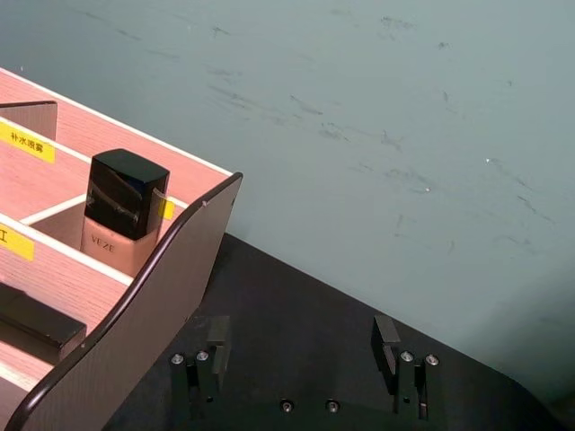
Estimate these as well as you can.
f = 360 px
Which has the larger distance to the camera, pixel <125, 305> or pixel <207, 117>?
Answer: pixel <207, 117>
Which has the larger distance to the camera, pixel <526, 236> or pixel <386, 312>?
Answer: pixel <386, 312>
Which has the larger distance to the camera, pixel <39, 128> or pixel <164, 187>?
Answer: pixel <39, 128>
